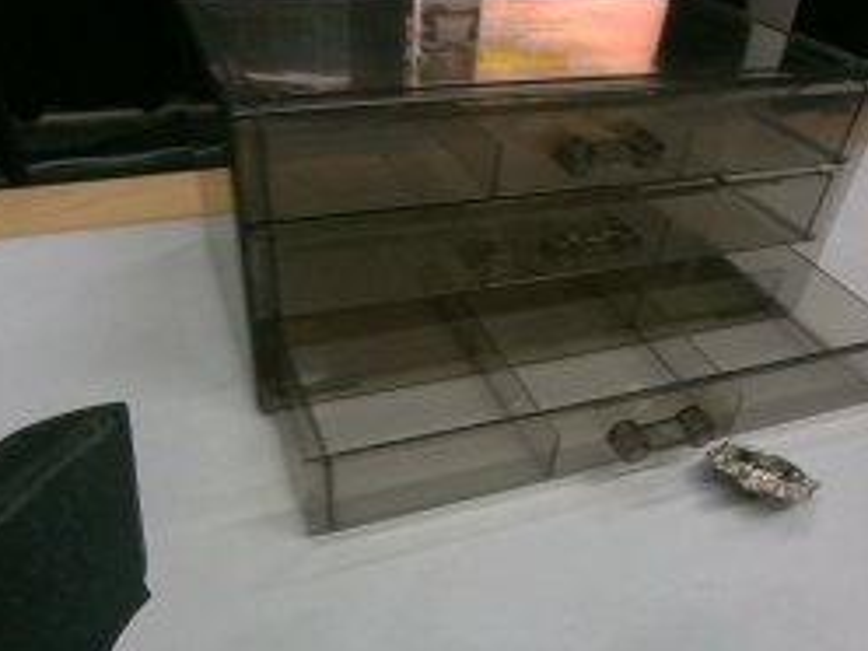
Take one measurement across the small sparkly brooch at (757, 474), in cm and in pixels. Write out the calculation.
True size ≈ 3.6 cm
Edge pixels: (704, 458), (815, 492)
Size in pixels = √((815 - 704)² + (492 - 458)²) = 116 px
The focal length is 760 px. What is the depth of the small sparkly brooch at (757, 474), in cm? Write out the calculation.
Depth = focal length × true size / size in pixels = 760 × 3.6 / 116 = 23.6 cm
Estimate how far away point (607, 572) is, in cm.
22.6
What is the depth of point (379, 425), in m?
0.267
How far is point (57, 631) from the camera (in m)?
0.071
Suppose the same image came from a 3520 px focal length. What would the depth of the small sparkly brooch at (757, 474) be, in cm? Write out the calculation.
Depth = focal length × true size / size in pixels = 3520 × 3.6 / 116 = 109.2 cm
